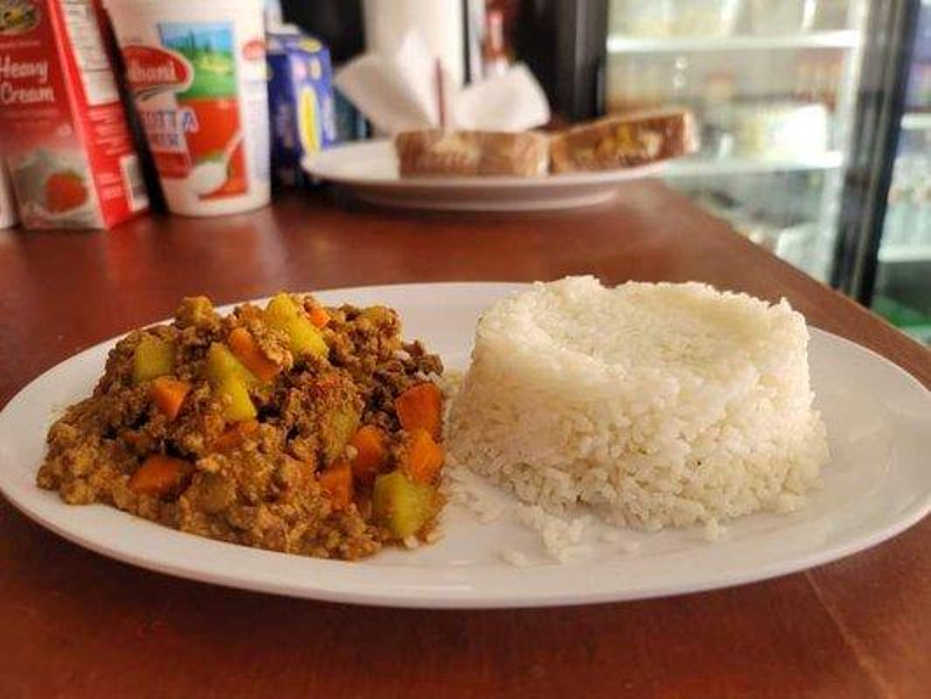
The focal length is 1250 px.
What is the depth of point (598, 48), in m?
1.091
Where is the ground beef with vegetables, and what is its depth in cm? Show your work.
Position in the image: (264, 427)
Endpoints: (51, 427), (439, 430)
Apparent size = sqrt((439 - 51)**2 + (430 - 427)**2) = 388 px
True size ~ 14.5 cm
Depth = focal length * true size / apparent size = 1250 * 14.5 / 388 = 46.7 cm
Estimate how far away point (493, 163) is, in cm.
76.3
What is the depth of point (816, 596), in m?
0.436
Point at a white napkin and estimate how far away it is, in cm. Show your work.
Position in the image: (418, 93)
Endpoints: (336, 79), (549, 109)
Apparent size = sqrt((549 - 336)**2 + (109 - 79)**2) = 215 px
True size ~ 15.7 cm
Depth = focal length * true size / apparent size = 1250 * 15.7 / 215 = 91.3 cm
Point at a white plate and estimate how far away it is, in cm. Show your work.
Position in the image: (462, 189)
Endpoints: (304, 168), (657, 172)
Apparent size = sqrt((657 - 304)**2 + (172 - 168)**2) = 353 px
True size ~ 21.8 cm
Depth = focal length * true size / apparent size = 1250 * 21.8 / 353 = 77.2 cm
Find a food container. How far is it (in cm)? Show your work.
Position in the image: (299, 102)
Endpoints: (297, 184), (299, 32)
Apparent size = sqrt((299 - 297)**2 + (184 - 32)**2) = 152 px
True size ~ 10.2 cm
Depth = focal length * true size / apparent size = 1250 * 10.2 / 152 = 83.9 cm
